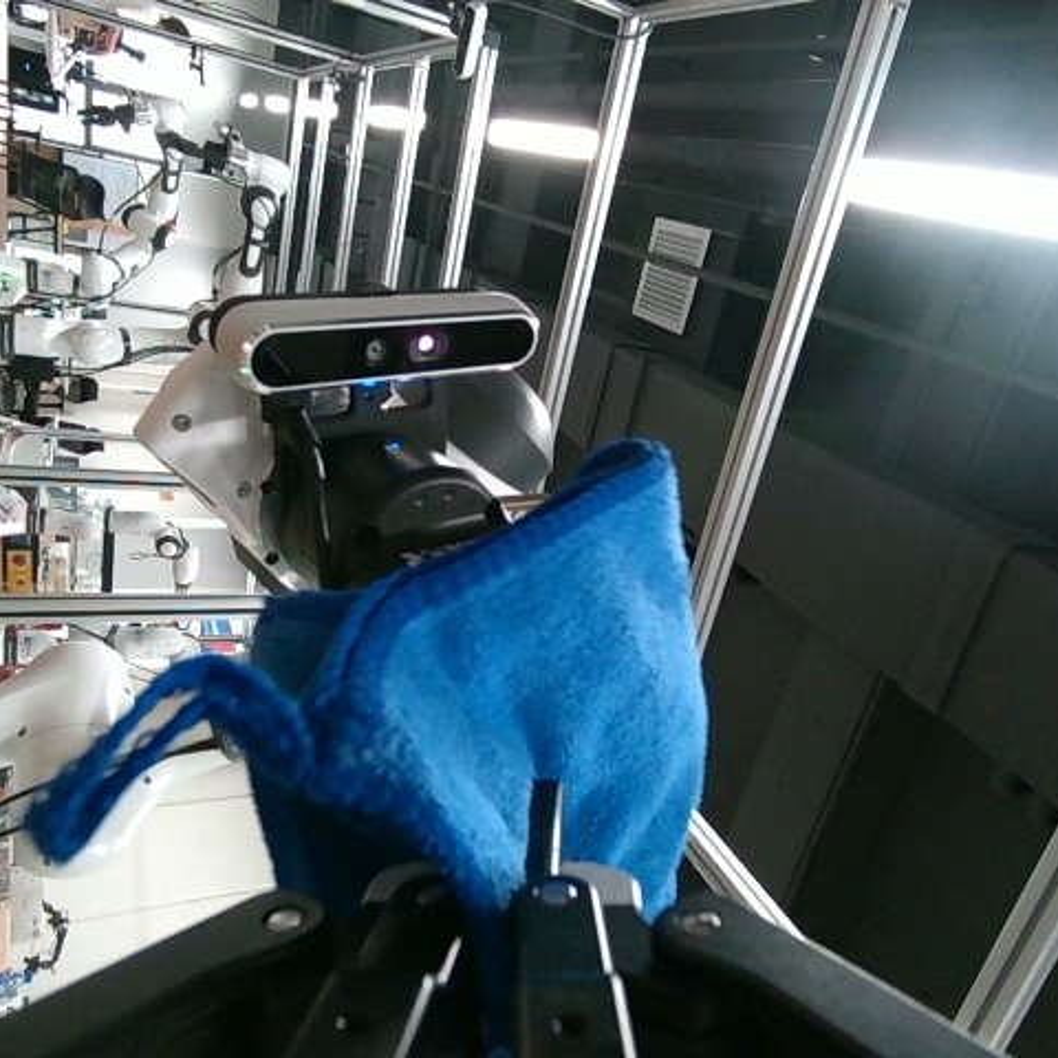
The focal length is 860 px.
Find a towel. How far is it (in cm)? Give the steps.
Pixel: (397, 715)
Edge pixels: (327, 593), (492, 957)
Span in pixels = sqrt((492 - 327)^2 + (957 - 593)^2) = 400 px
Real span ≈ 6.1 cm
Distance from the camera = focal length * real span / span in pixels = 860 * 6.1 / 400 = 13.1 cm
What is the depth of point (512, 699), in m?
0.14
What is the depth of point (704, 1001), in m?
0.10
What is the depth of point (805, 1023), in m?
0.09
